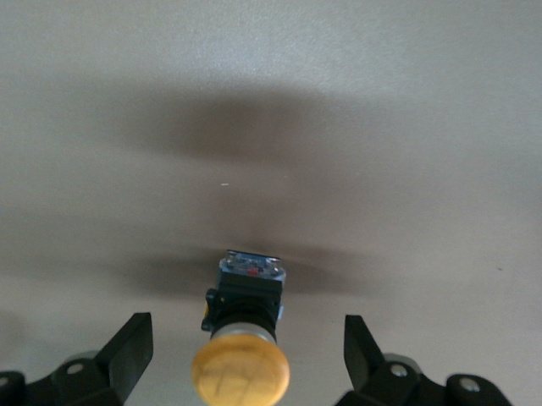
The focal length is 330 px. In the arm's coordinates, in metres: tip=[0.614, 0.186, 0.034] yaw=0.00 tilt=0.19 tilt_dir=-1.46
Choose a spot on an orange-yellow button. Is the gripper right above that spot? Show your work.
Orange-yellow button: at (240, 370)
Going straight down, the gripper lands at: (251, 323)
Error right in the image ~ -0.002 m
Error up in the image ~ 0.010 m (measured parallel to the ground, though from here the point appears below the landing spot)
Image right, in the arm's axes = (cos(yaw), sin(yaw)) = (cos(0.00), sin(0.00)) = (1.000, 0.000)
Image up, in the arm's axes = (-sin(yaw), cos(yaw)) = (0.000, 1.000)
Move = error right * image right + error up * image up = -0.002 * (1.000, 0.000) + 0.010 * (0.000, 1.000) = (-0.002, 0.010) m
New position = tip + move = (0.614, 0.186) + (-0.002, 0.010) = (0.612, 0.196) m
Length of the move = sqrt((-0.002)**2 + 0.010**2) = 0.010 m
Lined up (within 0.02 m)? 0.010 < 0.02, so yes
